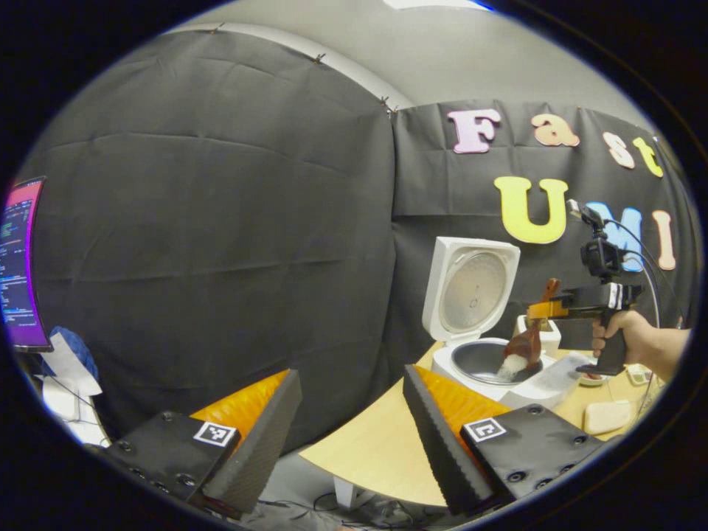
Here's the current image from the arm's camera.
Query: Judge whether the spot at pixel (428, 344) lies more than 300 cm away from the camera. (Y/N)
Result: N.
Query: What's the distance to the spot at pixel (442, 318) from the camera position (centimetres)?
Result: 49.2 cm.
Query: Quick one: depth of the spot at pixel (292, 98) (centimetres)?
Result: 68.0 cm.
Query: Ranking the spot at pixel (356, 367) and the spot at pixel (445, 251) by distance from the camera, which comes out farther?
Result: The spot at pixel (356, 367).
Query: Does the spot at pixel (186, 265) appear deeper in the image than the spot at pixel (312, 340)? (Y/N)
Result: N.
